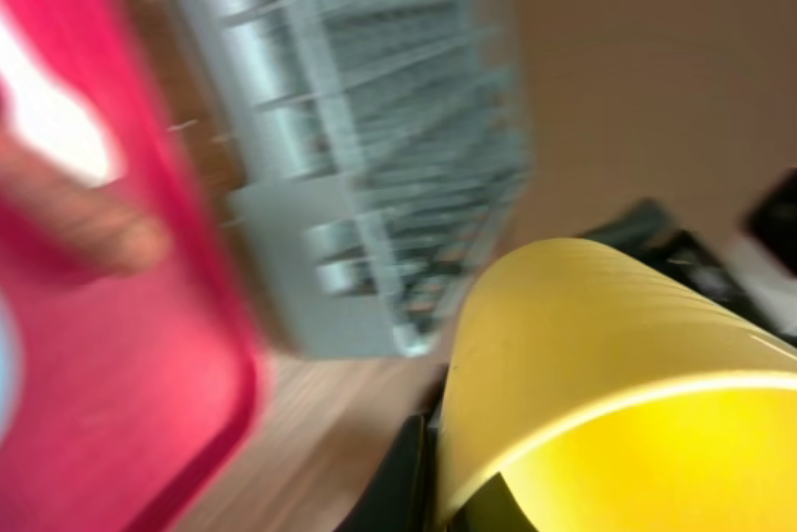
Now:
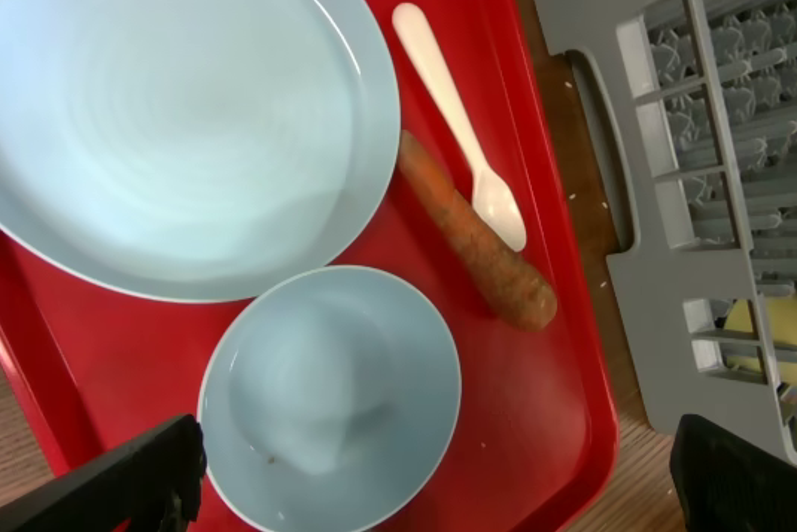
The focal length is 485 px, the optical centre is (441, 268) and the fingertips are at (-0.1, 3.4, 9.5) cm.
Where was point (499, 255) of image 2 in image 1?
[63, 188]
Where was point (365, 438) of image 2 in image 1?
out of view
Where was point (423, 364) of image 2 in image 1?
out of view
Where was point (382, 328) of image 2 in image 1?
out of view
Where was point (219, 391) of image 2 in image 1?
out of view
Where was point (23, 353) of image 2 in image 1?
out of view
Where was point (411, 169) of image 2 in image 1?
out of view
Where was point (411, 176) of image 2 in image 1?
out of view
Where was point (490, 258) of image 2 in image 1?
[47, 193]
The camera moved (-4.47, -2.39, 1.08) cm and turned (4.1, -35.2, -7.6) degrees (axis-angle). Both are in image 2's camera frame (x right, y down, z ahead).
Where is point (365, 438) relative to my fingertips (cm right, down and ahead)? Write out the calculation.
Match in image 1: out of view, so can't triangulate
Depth by eye ≈ 25.7 cm
Right of the camera = (x - centre x) · depth / focal length = (365 - 441) · 25.7 / 485 = -4.0 cm
Down from the camera = (y - centre y) · depth / focal length = (438 - 268) · 25.7 / 485 = 9.0 cm
From the fingertips = (right, down, depth) - fingertips = (-4.0, 9.0, 25.7) - (-0.1, 3.4, 9.5) = (-3.9, 5.6, 16.2) cm
If I closed now, would that point be between the fingertips? no
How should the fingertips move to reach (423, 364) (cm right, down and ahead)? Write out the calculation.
Match in image 1: out of view, so can't triangulate
Depth by eye ≈ 25.2 cm
Right of the camera = (x - centre x) · depth / focal length = (423 - 441) · 25.2 / 485 = -0.9 cm
Down from the camera = (y - centre y) · depth / focal length = (364 - 268) · 25.2 / 485 = 5.0 cm
From the fingertips = (right, down, depth) - fingertips = (-0.9, 5.0, 25.2) - (-0.1, 3.4, 9.5) = (-0.8, 1.6, 15.7) cm
If I closed now, would that point be between the fingertips? no
